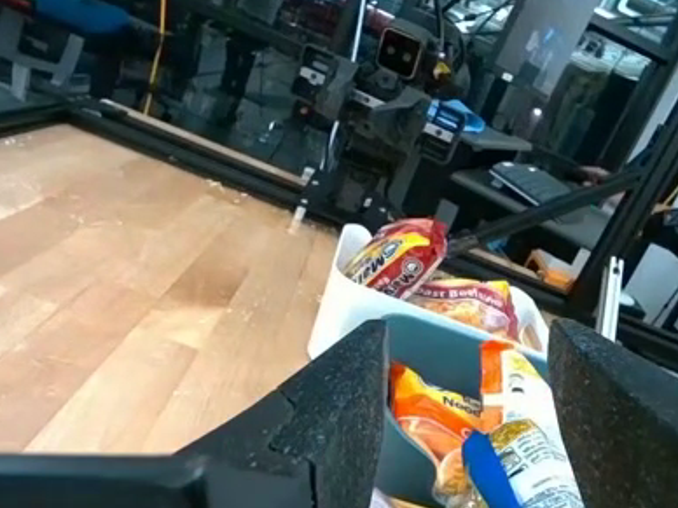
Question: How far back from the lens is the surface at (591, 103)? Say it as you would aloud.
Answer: three hundred seventy centimetres

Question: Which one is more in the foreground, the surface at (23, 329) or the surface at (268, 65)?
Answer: the surface at (23, 329)

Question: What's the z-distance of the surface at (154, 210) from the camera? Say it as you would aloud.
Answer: sixty-two centimetres

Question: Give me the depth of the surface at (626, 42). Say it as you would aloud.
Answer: three hundred fifty-four centimetres

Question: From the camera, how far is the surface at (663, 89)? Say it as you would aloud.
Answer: three hundred thirty-eight centimetres

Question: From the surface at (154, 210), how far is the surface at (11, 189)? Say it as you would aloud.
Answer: thirteen centimetres

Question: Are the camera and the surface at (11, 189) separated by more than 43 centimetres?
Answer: yes

